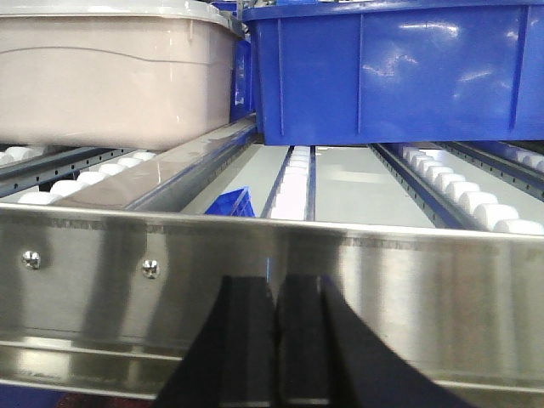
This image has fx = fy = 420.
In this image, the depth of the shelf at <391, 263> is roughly 17.7 cm.
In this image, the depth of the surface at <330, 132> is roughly 55.8 cm.
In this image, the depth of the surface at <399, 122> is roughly 54.6 cm.
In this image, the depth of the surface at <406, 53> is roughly 51.7 cm.
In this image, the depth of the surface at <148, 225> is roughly 18.4 cm.
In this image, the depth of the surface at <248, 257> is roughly 18.1 cm.
